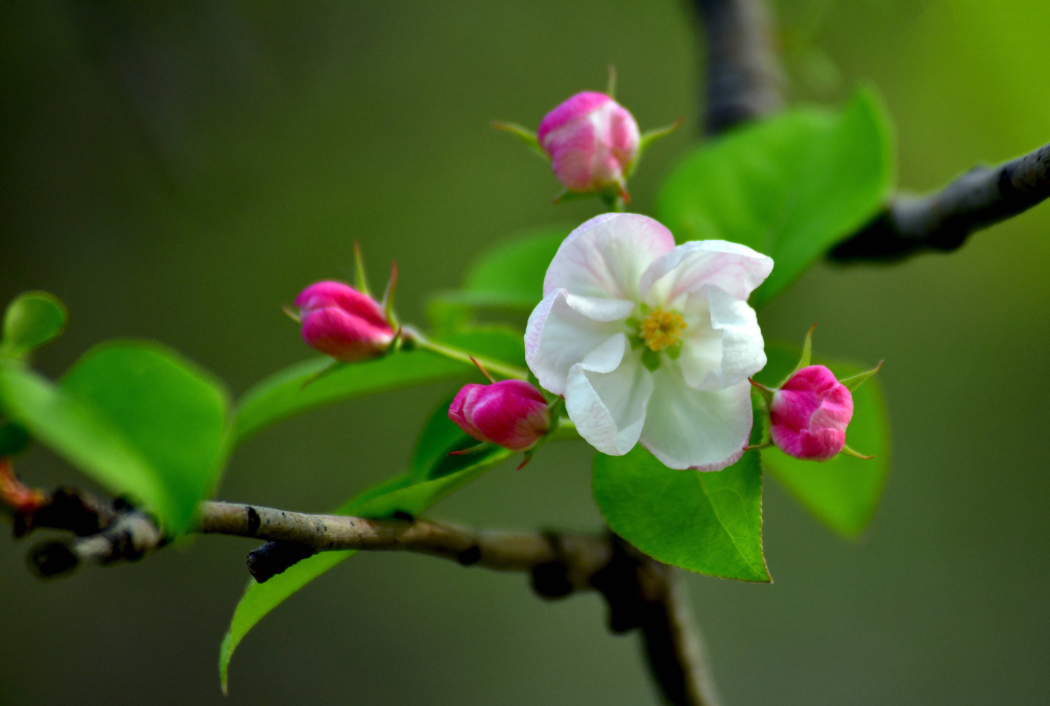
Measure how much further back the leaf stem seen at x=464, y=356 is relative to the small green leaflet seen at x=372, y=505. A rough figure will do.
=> 0.02 meters
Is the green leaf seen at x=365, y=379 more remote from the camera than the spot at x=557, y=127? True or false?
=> true
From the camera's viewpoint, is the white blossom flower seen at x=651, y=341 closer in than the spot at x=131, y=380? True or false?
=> false
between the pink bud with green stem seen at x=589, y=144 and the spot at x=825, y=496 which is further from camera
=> the spot at x=825, y=496
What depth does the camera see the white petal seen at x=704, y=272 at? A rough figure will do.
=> 0.13 meters
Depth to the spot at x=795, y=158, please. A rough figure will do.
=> 0.20 meters
